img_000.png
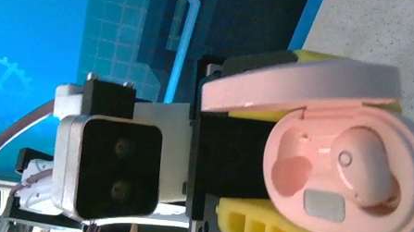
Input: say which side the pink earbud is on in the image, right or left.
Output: Right.
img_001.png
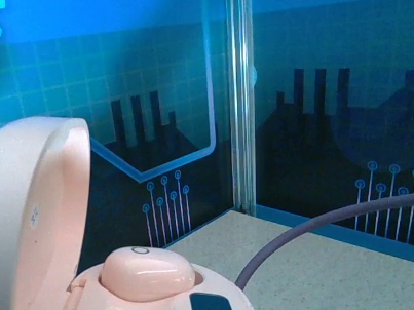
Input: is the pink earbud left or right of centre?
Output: Left.
